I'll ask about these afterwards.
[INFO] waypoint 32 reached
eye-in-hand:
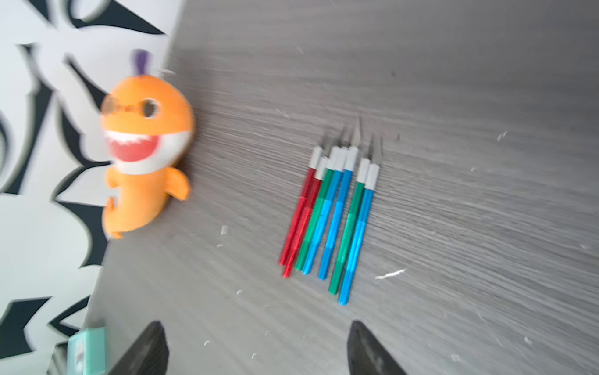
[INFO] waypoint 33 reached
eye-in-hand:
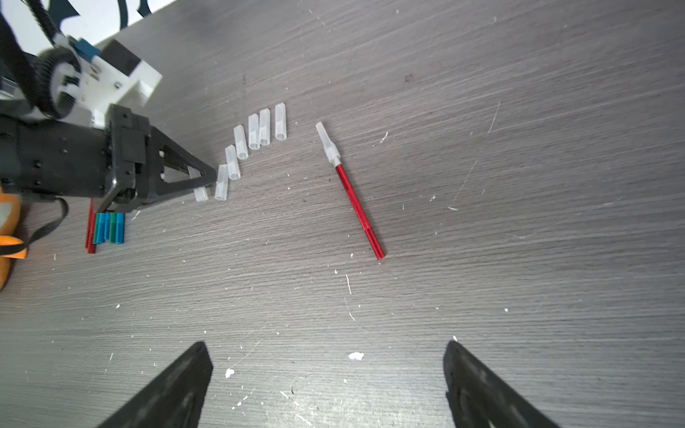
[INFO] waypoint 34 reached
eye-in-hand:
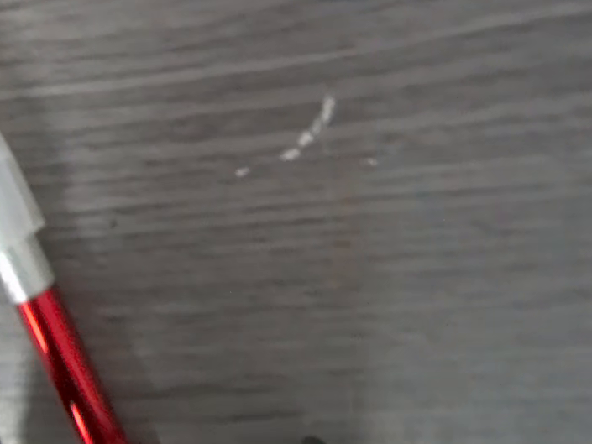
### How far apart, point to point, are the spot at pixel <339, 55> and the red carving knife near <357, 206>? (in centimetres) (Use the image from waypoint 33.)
About 17.1 centimeters.

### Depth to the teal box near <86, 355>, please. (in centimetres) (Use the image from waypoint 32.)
Approximately 42.0 centimeters.

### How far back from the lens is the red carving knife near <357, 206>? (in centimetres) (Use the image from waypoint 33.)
I'd say 22.8 centimeters.

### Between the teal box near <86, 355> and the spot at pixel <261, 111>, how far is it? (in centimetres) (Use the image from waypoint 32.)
My estimate is 42.9 centimeters.

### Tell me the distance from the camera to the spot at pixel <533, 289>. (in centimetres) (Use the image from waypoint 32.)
The spot at pixel <533, 289> sits about 21.4 centimeters away.

